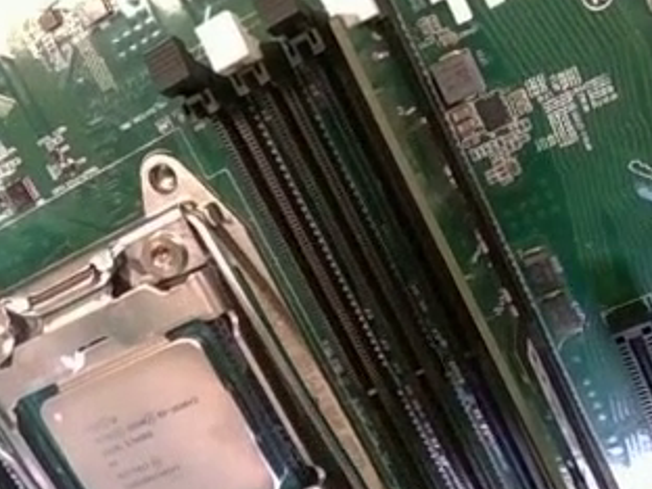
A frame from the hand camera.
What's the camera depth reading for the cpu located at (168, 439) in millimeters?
166 millimetres

